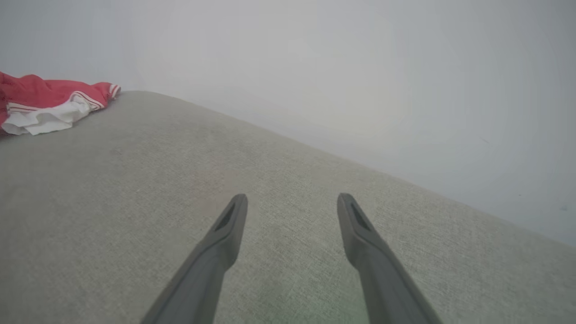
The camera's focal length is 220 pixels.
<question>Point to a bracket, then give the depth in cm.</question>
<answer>I'd need a view that shows the bracket, and this one doesn't.</answer>
<question>Where in the image do you see the garment, and how far from the camera (in cm)?</question>
<answer>x=45, y=101, 37.5 cm</answer>
<question>Of the spot at x=256, y=233 and the spot at x=354, y=64, which one is farther from the camera? Answer in a sentence.</question>
<answer>The spot at x=354, y=64 is the more distant one.</answer>
